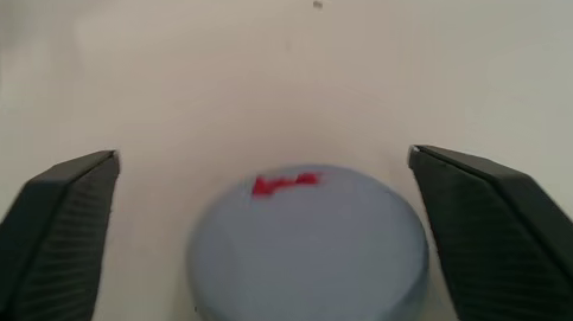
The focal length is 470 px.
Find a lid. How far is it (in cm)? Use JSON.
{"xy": [309, 261], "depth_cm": 8.3}
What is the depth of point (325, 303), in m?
0.08
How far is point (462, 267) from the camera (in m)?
0.08
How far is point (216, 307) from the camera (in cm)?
8.0
